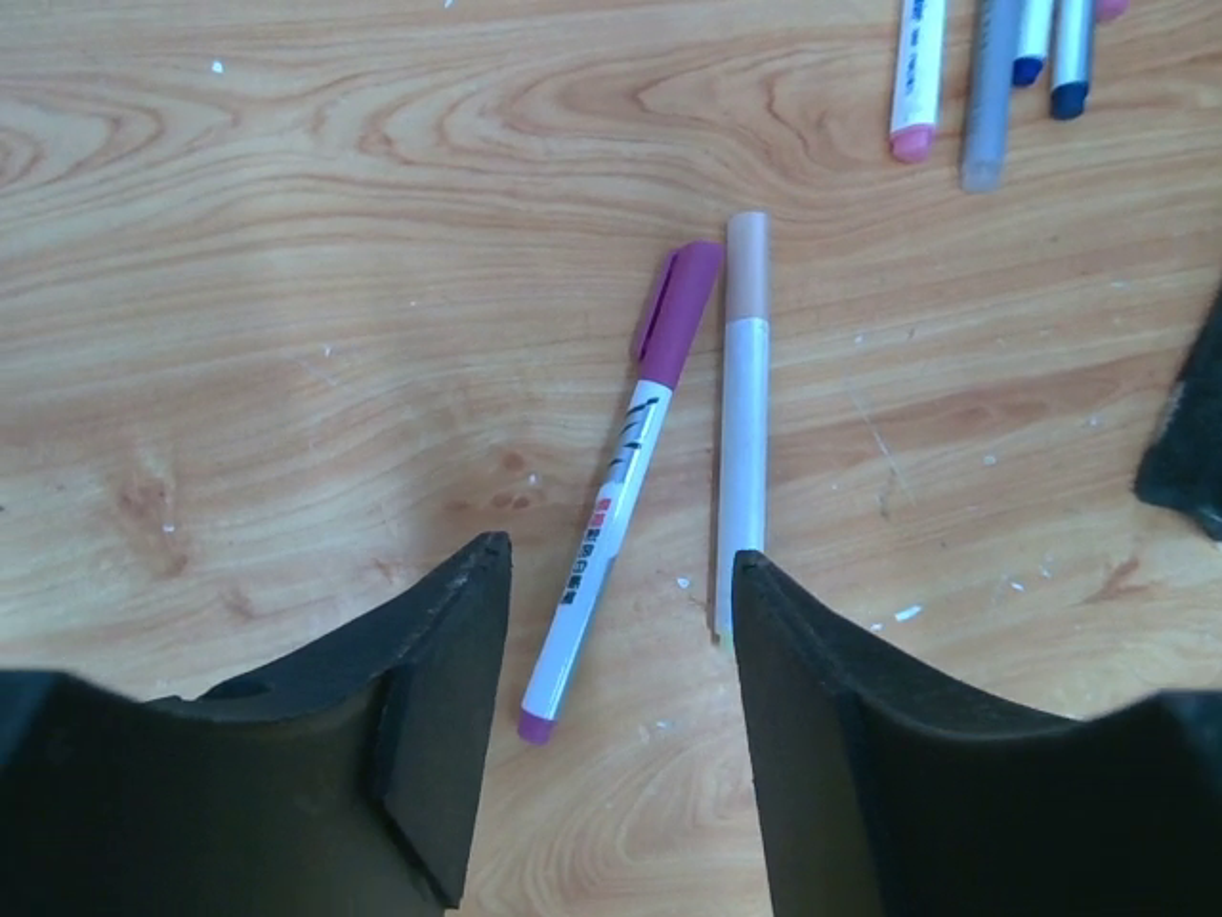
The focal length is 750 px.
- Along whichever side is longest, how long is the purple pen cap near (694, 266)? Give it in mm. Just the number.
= 40
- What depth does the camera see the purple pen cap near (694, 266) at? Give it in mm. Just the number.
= 203
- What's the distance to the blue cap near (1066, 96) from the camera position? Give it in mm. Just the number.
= 230
